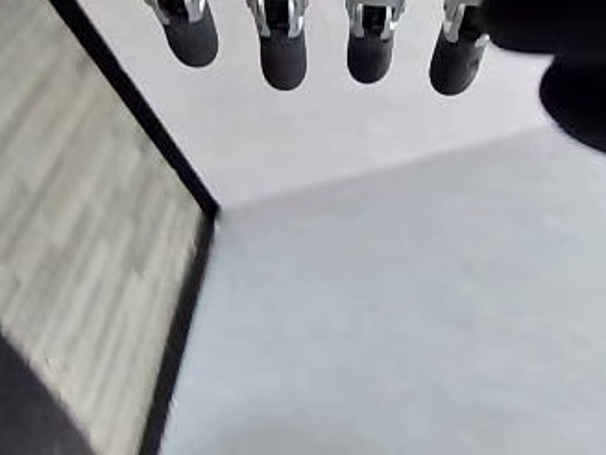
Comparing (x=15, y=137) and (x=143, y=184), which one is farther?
(x=143, y=184)

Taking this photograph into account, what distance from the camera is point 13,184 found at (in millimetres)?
941

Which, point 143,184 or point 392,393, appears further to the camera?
point 143,184

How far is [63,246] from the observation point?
1.019 m

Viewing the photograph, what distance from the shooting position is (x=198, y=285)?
126.6 centimetres

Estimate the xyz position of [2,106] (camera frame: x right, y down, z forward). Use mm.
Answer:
(-461, -193, 942)

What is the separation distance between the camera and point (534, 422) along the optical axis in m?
0.813

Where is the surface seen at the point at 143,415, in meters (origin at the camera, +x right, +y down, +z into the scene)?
(-0.278, 0.330, 1.105)

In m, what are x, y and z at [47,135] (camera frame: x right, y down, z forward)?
(-0.426, -0.159, 1.016)

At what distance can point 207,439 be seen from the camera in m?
1.004

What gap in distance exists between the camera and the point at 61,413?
0.436 ft

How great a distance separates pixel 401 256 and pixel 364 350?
204 mm

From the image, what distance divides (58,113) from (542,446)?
95.6cm

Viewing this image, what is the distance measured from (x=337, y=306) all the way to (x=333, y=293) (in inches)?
1.26

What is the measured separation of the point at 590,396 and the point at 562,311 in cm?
14.5

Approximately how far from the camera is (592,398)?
0.802m

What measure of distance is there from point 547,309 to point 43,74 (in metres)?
0.955

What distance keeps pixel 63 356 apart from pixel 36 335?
0.066 meters

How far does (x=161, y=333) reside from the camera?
47.90 inches

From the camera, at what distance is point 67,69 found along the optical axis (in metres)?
1.086
